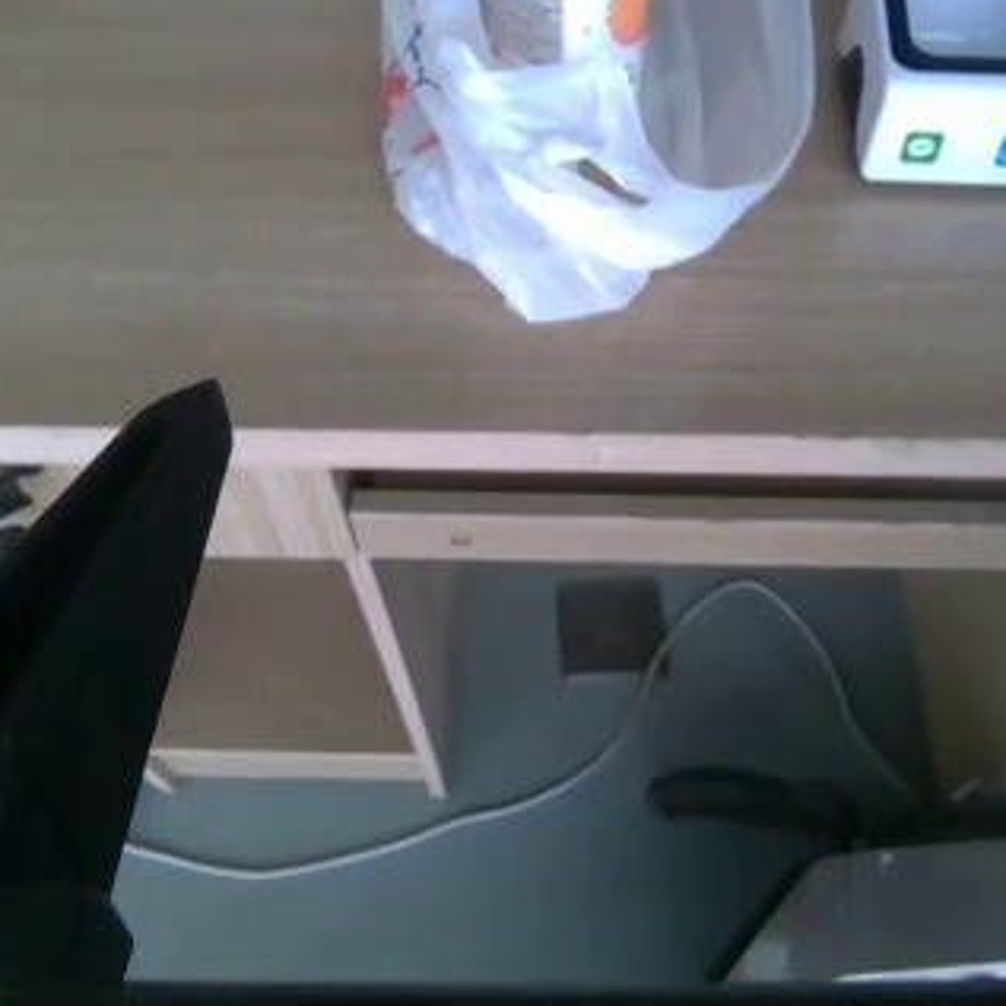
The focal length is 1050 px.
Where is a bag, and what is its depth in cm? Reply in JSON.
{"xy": [496, 128], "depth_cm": 36.6}
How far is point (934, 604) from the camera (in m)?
1.077
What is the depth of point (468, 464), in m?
0.450
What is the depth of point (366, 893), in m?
1.017
